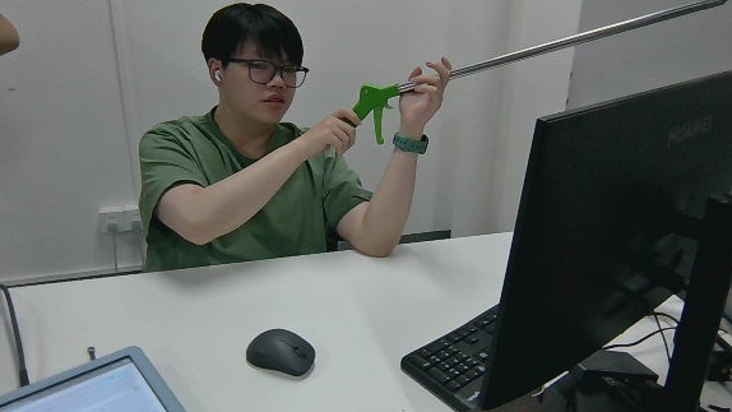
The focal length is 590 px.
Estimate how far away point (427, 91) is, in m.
1.032
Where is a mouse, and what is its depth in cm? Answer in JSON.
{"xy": [282, 350], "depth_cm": 86.7}
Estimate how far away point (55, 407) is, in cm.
74.8
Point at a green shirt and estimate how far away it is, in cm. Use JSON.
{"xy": [185, 151], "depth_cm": 113.6}
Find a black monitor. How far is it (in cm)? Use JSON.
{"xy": [619, 221], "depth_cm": 61.3}
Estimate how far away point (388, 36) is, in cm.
233.6
